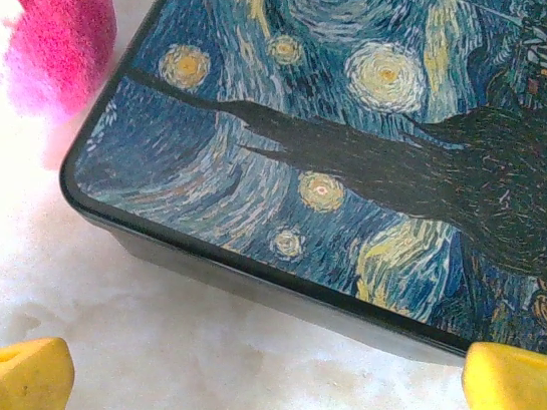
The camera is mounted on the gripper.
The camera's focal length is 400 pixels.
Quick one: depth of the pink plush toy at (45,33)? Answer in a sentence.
From where the picture was taken, the pink plush toy at (45,33) is about 15.6 centimeters away.
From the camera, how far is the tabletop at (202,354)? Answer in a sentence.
The tabletop at (202,354) appears at a camera distance of 18.8 centimeters.
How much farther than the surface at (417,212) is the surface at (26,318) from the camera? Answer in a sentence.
The surface at (26,318) sits deeper in the scene than the surface at (417,212), by 4.6 centimeters.
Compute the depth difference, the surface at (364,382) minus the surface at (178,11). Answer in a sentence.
Relative to the surface at (178,11), the surface at (364,382) is further back by 5.4 centimeters.
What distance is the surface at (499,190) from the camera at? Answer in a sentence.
The picture puts the surface at (499,190) at a depth of 14.2 centimeters.
